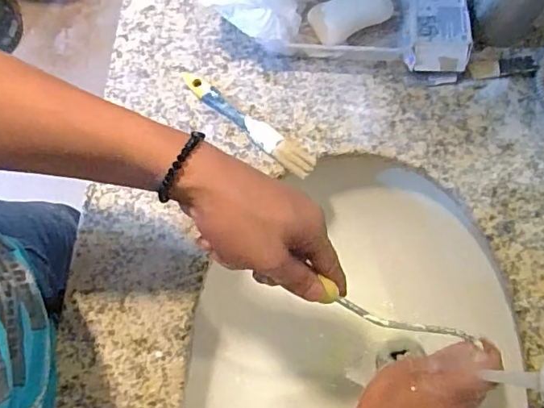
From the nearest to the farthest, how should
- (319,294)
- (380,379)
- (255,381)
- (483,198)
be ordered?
(319,294) → (380,379) → (483,198) → (255,381)

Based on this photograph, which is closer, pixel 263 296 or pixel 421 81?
pixel 421 81

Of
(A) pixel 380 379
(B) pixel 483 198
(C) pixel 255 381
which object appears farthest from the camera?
(C) pixel 255 381

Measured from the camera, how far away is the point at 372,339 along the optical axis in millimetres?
581

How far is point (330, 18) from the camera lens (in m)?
0.538

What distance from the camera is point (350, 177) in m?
0.582

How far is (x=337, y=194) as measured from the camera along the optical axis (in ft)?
1.950

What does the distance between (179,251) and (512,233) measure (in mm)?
335

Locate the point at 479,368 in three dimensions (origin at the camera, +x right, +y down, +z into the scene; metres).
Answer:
(0.185, 0.147, 0.432)

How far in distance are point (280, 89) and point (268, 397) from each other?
1.138 feet

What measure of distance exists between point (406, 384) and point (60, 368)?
32.2cm

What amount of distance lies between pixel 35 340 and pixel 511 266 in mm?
428

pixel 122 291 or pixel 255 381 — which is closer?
pixel 122 291

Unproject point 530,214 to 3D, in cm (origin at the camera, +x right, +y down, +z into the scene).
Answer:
(26.4, 1.1, 49.2)

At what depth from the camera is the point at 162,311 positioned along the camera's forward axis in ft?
1.613

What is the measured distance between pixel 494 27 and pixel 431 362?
35.1 cm

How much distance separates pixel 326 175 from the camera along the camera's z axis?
58.8 cm

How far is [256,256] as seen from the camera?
33.2 cm

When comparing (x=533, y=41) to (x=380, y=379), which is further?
(x=533, y=41)

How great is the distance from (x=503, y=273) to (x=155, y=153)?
0.361m

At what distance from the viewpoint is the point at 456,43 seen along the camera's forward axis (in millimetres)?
510

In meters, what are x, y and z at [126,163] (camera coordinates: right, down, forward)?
(-0.092, -0.026, 0.324)

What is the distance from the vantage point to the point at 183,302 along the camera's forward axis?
1.618 feet
